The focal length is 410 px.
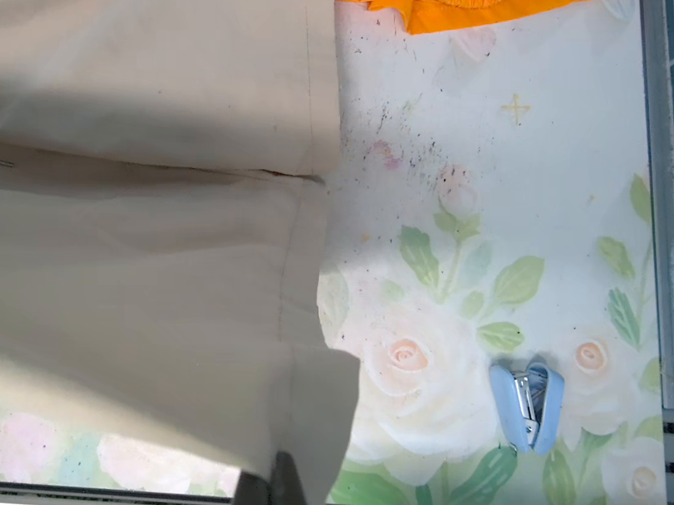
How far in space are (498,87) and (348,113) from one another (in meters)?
0.134

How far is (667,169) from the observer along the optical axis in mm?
416

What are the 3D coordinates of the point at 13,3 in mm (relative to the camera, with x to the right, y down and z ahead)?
(-269, -195, 297)

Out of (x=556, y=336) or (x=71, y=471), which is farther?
(x=556, y=336)

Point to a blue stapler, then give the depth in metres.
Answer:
(526, 401), 0.350 metres

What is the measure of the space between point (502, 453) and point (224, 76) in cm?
35.7

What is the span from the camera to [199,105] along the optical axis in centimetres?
31.8

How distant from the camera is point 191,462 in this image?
0.308m

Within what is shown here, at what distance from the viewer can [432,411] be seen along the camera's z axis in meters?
0.350

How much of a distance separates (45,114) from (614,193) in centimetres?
47.9

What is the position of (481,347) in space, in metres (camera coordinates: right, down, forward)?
(0.111, 0.071, 0.363)

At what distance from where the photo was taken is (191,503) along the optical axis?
0.314m

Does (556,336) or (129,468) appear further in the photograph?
(556,336)

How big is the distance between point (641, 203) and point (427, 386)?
0.239 metres

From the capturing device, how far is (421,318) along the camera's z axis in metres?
0.356

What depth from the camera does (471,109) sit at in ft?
1.256

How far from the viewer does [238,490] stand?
0.082 m

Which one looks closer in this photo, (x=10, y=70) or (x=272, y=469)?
(x=272, y=469)
